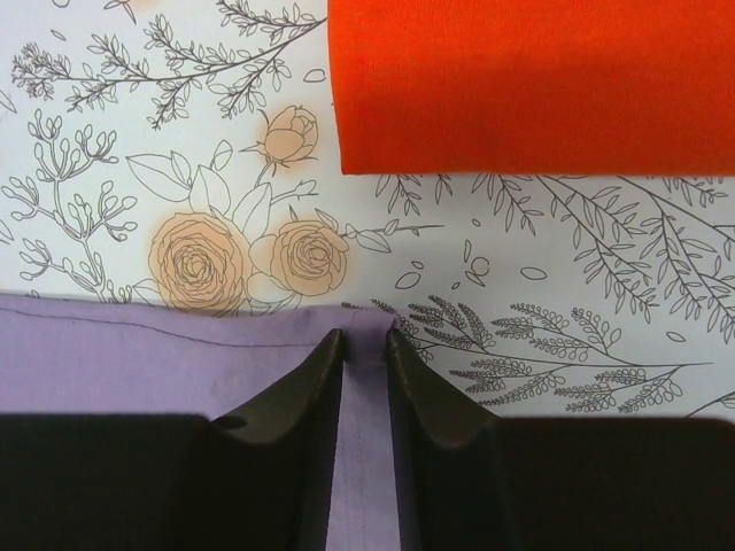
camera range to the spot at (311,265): 15.2 centimetres
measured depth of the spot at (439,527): 6.0 centimetres
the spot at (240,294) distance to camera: 15.9 centimetres
